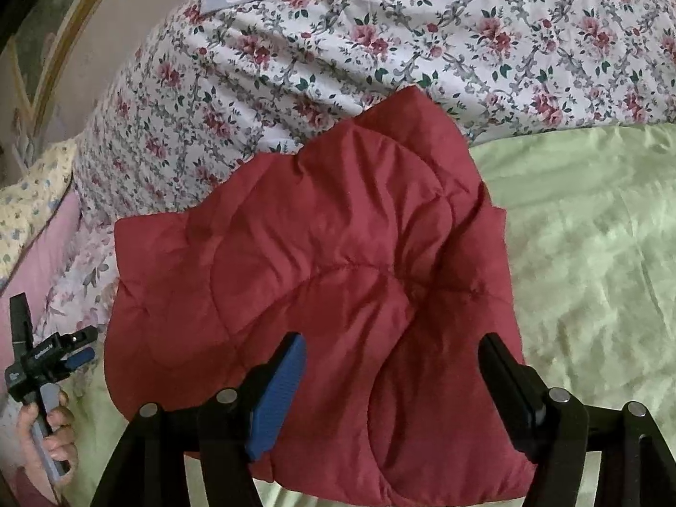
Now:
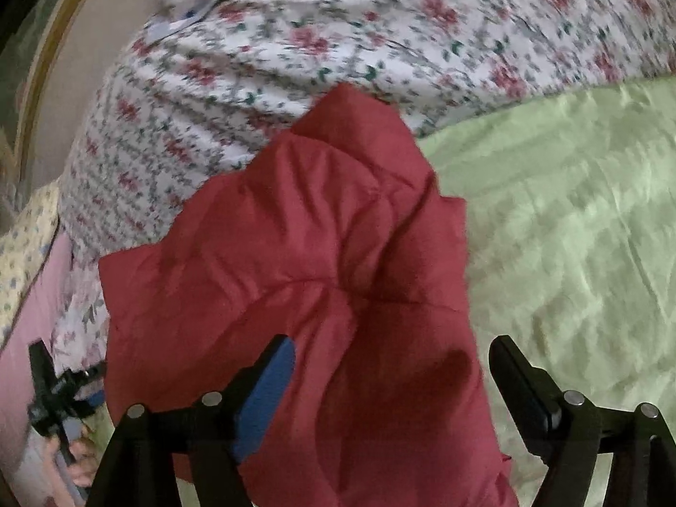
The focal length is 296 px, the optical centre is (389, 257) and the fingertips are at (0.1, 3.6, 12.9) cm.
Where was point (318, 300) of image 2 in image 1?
[374, 285]
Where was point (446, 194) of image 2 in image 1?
[493, 203]
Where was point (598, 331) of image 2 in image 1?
[613, 338]
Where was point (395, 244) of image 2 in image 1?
[455, 241]
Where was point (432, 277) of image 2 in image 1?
[489, 273]
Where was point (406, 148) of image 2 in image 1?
[464, 156]
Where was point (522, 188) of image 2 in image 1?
[554, 208]
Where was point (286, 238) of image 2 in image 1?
[350, 222]
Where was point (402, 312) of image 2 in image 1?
[465, 300]
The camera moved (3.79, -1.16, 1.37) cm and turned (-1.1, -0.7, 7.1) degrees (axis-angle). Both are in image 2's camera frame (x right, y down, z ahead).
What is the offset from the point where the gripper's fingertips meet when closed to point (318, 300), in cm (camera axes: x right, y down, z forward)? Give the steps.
Same point in image 1: (374, 285)
Lens distortion: small
With the camera's turn undone = (374, 285) rotated by (1.1, 0.7, -7.1) degrees = (381, 281)
Parallax in x = 381 - 318 = 63 px
Pixels from centre = 381 - 389 = -8 px
Depth = (focal length × move right - pixels from centre × move ahead) / parallax = (296 × 3.79 - (-8) × 1.37) / 63 = (1121.84 - (-10.96)) / 63 = 1132.8 / 63 = 18.0 cm
Right of the camera = (x - centre x) × depth / focal length = (318 - 389) × 18.0 / 296 = -4.3 cm
Down from the camera = (y - centre y) × depth / focal length = (300 - 257) × 18.0 / 296 = 2.6 cm
From the fingertips = (right, down, depth) - fingertips = (-4.3, 2.6, 18.0) - (0.1, 3.6, 12.9) = (-4.4, -1.0, 5.1) cm
If I closed now, would that point be between the fingertips? no
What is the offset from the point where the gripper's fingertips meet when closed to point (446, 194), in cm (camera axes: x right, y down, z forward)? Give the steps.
Same point in image 1: (493, 203)
Lens distortion: too large to triangulate
Estimated depth ≈ 26.2 cm
Right of the camera ≈ 5.2 cm
Down from the camera ≈ -5.7 cm
From the fingertips = (right, down, depth) - fingertips = (5.2, -5.7, 26.2) - (0.1, 3.6, 12.9) = (5.1, -9.3, 13.3) cm
If I closed now, would that point be between the fingertips? no
